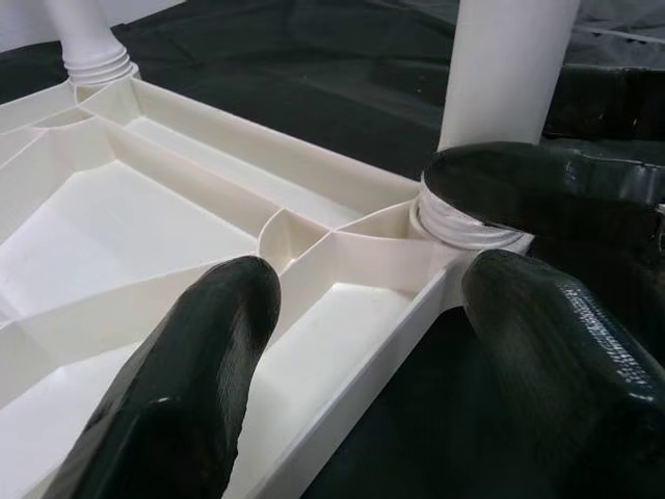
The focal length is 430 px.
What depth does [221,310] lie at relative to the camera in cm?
7.4

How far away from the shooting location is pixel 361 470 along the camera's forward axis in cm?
13.4

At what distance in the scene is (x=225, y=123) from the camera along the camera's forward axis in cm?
25.3

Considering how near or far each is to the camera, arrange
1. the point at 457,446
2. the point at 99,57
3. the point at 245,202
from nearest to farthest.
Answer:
the point at 457,446, the point at 245,202, the point at 99,57

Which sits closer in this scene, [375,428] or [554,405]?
[554,405]

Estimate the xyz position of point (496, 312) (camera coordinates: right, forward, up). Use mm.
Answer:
(32, 86, -13)

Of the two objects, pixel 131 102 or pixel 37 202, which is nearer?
pixel 37 202

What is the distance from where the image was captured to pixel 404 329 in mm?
141

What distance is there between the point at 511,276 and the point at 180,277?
0.420ft

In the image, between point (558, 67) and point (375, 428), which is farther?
point (375, 428)

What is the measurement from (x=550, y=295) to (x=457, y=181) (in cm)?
7.4

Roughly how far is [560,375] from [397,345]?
0.08 metres

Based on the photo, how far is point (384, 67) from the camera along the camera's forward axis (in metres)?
0.36

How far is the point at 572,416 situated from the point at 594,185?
72mm

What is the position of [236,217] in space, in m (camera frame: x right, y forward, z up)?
(-0.053, 0.215, 0.016)

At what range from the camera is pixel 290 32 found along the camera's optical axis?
45.1 centimetres

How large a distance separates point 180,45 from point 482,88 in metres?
0.41

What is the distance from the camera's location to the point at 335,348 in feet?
0.52

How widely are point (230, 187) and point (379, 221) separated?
0.273 feet

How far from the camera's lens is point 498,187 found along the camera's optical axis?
0.419 ft

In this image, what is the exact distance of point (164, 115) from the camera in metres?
0.28

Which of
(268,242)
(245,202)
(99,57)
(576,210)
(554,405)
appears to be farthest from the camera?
(99,57)

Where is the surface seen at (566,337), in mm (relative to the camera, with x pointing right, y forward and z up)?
(35, 64, -14)
